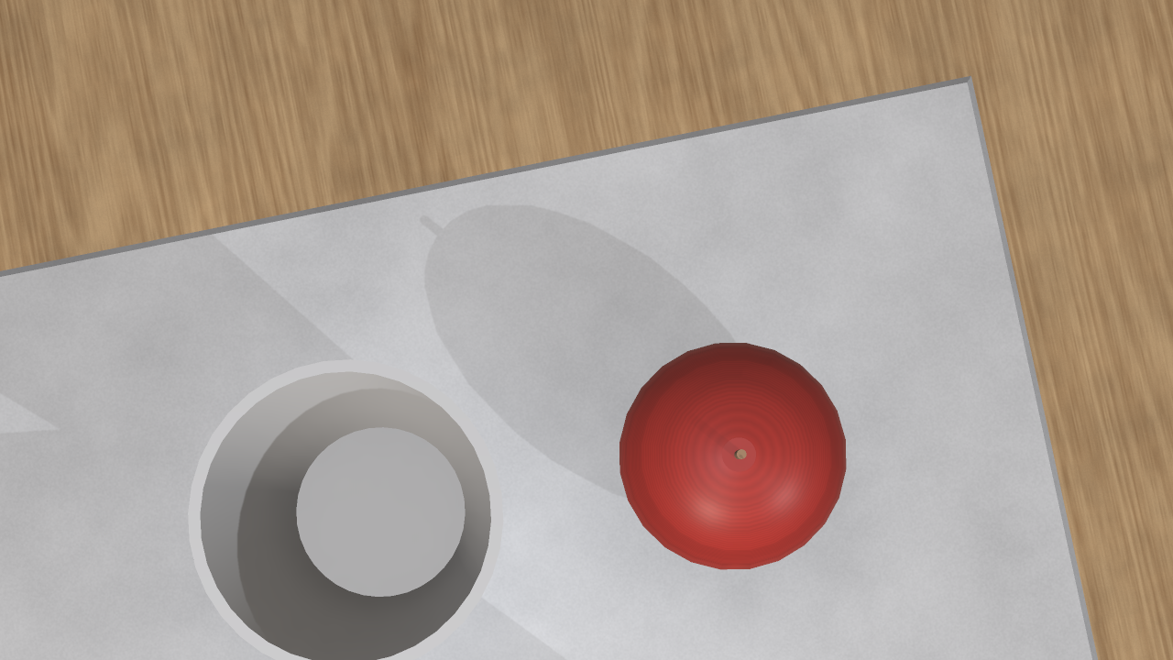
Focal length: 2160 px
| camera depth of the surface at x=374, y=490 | 619 mm |
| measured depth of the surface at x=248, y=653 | 620 mm |
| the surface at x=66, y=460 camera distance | 624 mm |
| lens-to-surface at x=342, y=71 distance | 1466 mm |
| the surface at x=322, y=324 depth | 626 mm |
